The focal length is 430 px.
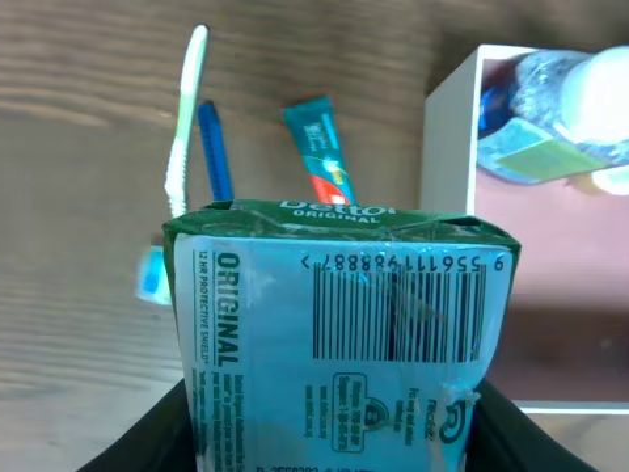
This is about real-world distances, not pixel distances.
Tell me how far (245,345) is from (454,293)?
0.104ft

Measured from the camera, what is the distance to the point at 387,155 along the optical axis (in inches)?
12.23

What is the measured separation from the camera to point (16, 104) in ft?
0.953

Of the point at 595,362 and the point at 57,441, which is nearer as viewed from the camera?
the point at 57,441

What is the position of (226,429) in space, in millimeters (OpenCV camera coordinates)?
(-14, 31, 67)

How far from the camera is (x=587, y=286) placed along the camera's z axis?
32.1cm

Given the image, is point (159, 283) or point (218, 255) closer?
point (218, 255)

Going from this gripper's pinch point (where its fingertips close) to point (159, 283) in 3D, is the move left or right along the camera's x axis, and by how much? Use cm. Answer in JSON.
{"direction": "left", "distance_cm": 10.4}

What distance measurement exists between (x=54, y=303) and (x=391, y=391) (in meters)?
0.296

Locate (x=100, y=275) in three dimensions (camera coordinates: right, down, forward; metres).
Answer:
(-0.147, 0.027, 0.293)

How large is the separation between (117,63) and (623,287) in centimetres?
41.0

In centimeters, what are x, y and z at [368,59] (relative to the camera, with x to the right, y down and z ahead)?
(4.0, -12.9, 31.1)

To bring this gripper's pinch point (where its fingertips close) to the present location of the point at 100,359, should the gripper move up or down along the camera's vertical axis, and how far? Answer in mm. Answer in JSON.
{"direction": "down", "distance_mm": 51}

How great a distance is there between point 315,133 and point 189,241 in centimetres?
24.7

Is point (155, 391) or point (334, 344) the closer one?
point (334, 344)

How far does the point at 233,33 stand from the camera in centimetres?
30.3

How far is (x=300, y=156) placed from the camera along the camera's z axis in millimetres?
305

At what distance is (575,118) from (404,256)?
7.59 inches

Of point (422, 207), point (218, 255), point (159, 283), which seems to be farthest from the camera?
point (422, 207)

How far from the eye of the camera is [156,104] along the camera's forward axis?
0.977 feet

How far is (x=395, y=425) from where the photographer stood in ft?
0.216

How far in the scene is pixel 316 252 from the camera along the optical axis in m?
0.061

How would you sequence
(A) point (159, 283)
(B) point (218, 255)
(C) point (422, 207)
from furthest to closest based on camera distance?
1. (C) point (422, 207)
2. (A) point (159, 283)
3. (B) point (218, 255)

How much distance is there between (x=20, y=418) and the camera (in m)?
0.288

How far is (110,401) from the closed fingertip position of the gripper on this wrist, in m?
0.256

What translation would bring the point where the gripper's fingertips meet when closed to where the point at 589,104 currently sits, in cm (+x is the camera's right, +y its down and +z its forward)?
(12.9, -9.6, 10.2)

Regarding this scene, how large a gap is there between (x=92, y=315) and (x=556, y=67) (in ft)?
1.044
